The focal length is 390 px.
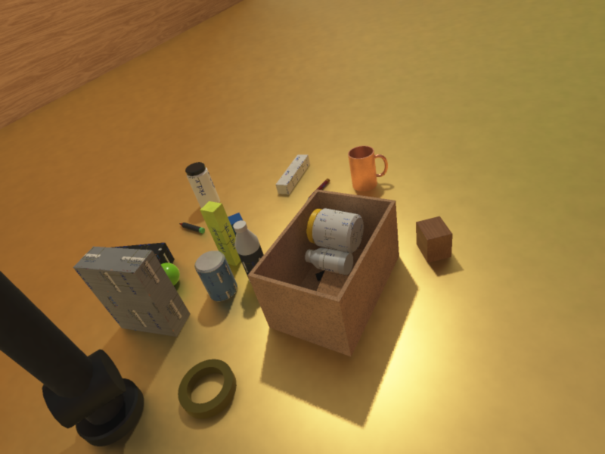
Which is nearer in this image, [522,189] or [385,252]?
[385,252]

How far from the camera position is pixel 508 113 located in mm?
1397

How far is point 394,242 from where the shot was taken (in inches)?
35.79

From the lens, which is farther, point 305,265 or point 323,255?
point 305,265

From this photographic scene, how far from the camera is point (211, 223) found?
3.215 ft

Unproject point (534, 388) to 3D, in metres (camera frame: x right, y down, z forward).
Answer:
(0.394, 0.274, 0.665)

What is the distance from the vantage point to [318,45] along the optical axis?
256.5 centimetres

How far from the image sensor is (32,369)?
1.988 ft

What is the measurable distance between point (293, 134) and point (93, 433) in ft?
4.02

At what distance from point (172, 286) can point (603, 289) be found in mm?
904

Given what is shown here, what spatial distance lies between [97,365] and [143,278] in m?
0.18

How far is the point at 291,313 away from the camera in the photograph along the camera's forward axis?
0.79m

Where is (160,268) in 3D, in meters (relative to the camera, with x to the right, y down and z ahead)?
(-0.308, 0.091, 0.850)

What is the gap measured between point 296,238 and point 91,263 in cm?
44.1

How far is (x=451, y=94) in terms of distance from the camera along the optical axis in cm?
160.4

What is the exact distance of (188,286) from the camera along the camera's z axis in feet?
3.40

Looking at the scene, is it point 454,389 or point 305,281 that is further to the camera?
point 305,281
